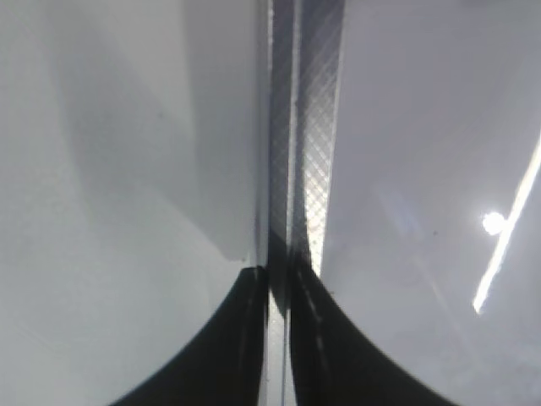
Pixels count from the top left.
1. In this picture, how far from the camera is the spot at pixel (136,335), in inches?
Roughly 5.9 in.
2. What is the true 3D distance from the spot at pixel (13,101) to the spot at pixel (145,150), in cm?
It's about 3.3 cm.
